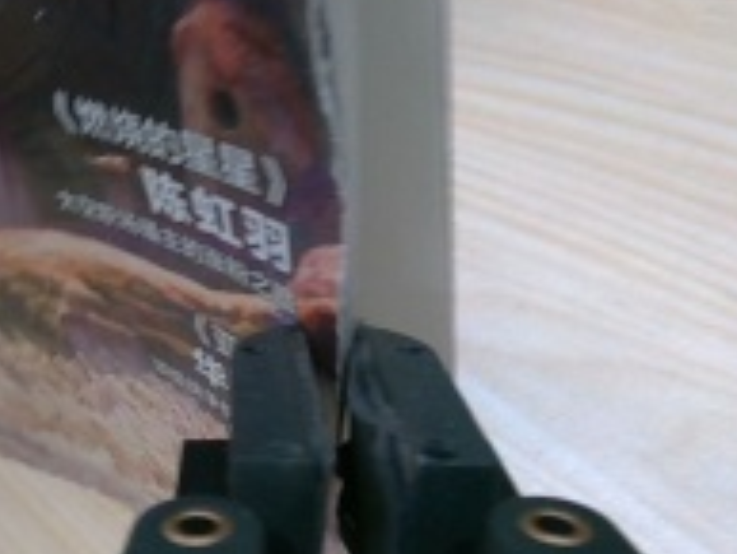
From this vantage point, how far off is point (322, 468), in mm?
75 millimetres.
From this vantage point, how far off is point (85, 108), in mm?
92 millimetres.
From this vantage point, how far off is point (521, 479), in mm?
203 millimetres.
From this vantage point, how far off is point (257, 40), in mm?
78 millimetres.
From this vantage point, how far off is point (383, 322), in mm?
108 millimetres.
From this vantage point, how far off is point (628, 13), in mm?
342 millimetres.
